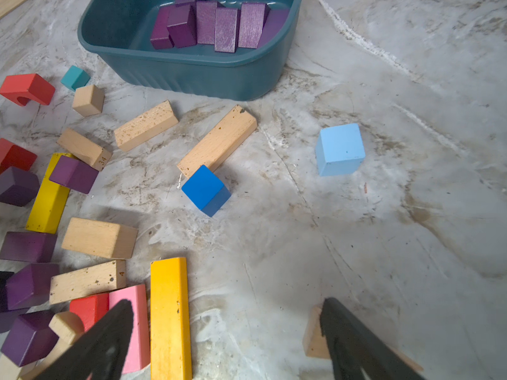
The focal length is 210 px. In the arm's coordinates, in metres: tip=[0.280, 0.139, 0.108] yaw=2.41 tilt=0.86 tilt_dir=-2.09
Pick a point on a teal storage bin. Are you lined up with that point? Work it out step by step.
Teal storage bin: pixel (192, 77)
Where the gripper would land if it went straight down: (256, 295)
Error right in the image ≈ -0.051 m
Error up in the image ≈ 0.190 m
Image right, in the arm's axes = (cos(yaw), sin(yaw)) = (cos(2.41), sin(2.41)) = (-0.744, 0.668)
Image up, in the arm's axes = (-sin(yaw), cos(yaw)) = (-0.668, -0.744)
Move = error right × image right + error up × image up = -0.051 × (-0.744, 0.668) + 0.190 × (-0.668, -0.744) = (-0.089, -0.175) m
Goal = tip + move = (0.280, 0.139) + (-0.089, -0.175) = (0.191, -0.036) m
Length of the move = √((-0.089)² + (-0.175)²) = 0.196 m
Lined up (within 0.02 m)? 0.196 ≥ 0.02, so no
